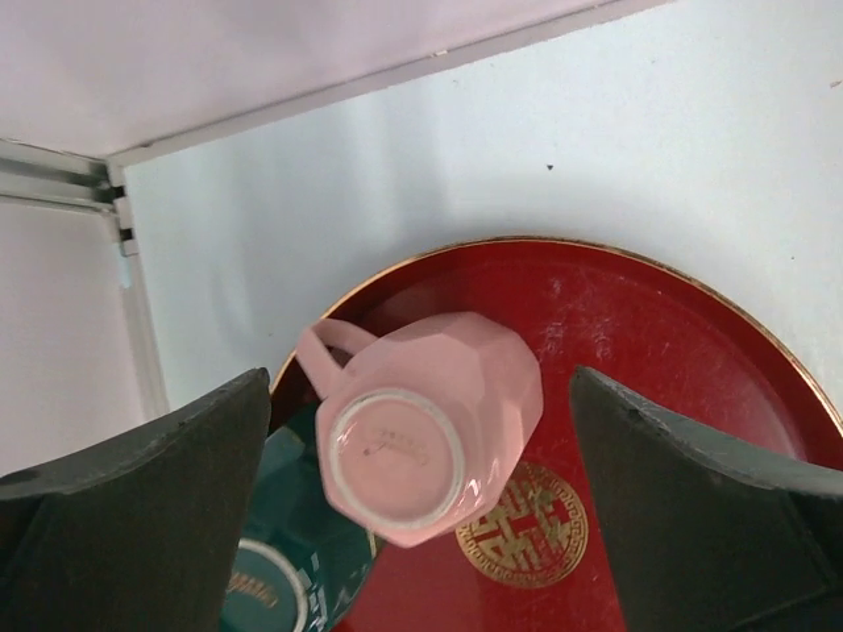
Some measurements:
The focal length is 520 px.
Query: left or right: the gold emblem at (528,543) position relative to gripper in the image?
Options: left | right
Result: right
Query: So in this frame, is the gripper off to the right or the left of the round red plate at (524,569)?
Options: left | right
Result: left
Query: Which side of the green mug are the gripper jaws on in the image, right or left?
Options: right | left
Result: right
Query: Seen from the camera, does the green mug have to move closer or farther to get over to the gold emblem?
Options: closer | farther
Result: farther
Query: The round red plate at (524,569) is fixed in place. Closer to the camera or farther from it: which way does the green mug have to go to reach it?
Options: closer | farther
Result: farther
